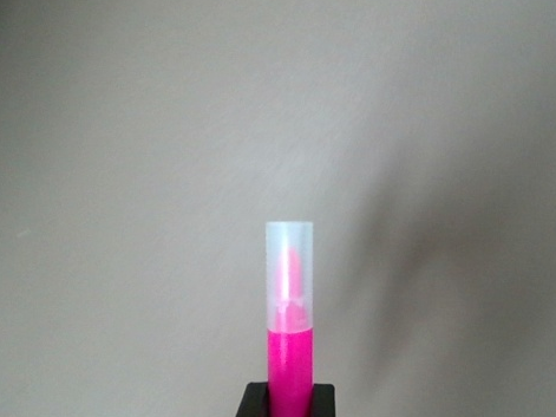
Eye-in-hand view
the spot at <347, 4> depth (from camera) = 29.9cm
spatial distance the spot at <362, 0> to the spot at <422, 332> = 22.4cm
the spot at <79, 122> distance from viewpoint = 33.6cm
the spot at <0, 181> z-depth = 35.0cm
